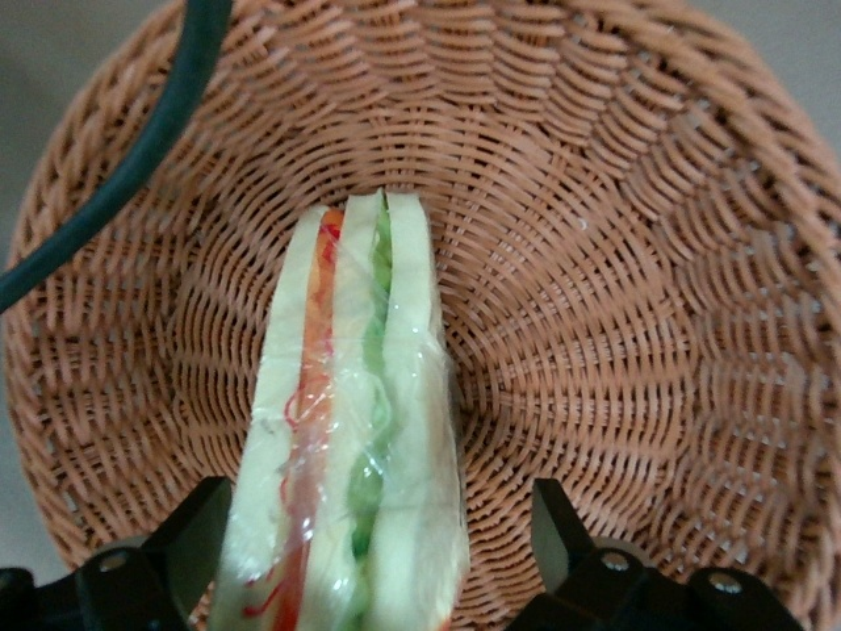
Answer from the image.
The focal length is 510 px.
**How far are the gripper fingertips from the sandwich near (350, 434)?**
Approx. 0.044 meters.

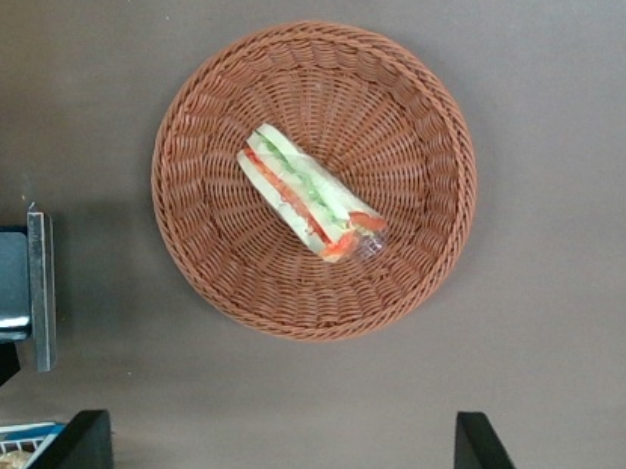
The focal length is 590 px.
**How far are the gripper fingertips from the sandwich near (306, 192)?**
Approx. 0.333 meters.

